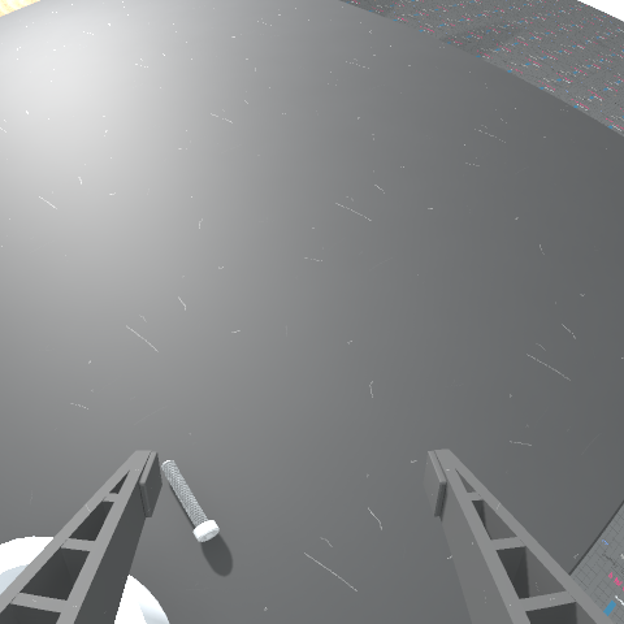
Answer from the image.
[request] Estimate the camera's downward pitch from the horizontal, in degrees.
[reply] 52 deg
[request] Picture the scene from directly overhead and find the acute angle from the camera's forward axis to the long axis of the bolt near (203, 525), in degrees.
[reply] 35 deg
